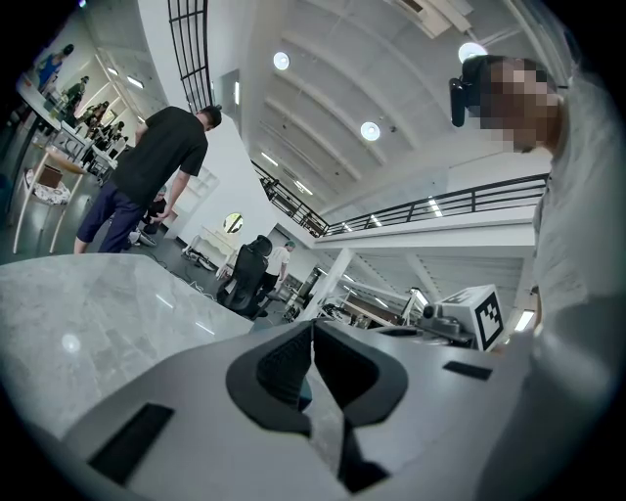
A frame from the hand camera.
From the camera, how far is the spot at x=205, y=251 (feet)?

I'd say 10.2 feet.

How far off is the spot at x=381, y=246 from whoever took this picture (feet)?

I'd say 9.1 feet.

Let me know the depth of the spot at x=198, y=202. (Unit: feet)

The depth is 9.9 feet.

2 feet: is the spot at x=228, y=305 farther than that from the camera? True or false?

true

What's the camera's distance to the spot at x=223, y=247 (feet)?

10.4 feet or so.

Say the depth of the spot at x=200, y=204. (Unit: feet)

Roughly 10.0 feet.

